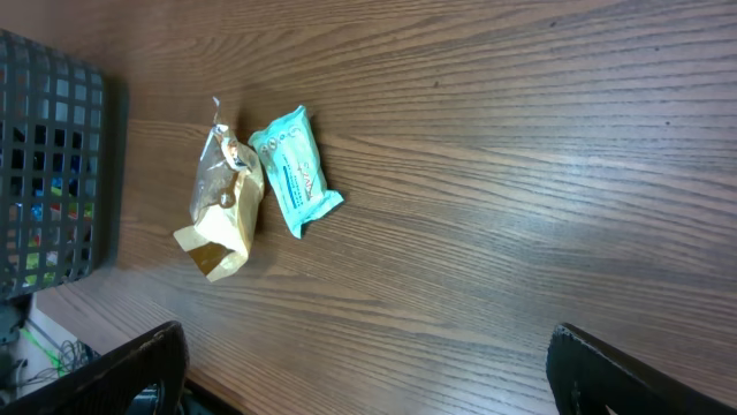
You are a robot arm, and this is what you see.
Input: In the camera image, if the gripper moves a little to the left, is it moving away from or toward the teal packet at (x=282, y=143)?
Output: toward
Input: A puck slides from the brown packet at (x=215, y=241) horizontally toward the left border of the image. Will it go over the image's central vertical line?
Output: no
